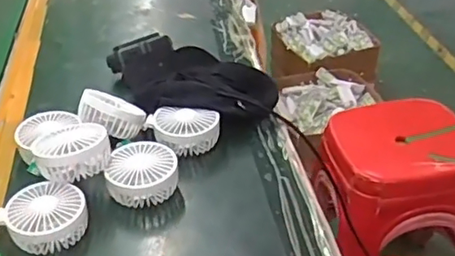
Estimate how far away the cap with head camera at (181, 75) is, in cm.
82.6
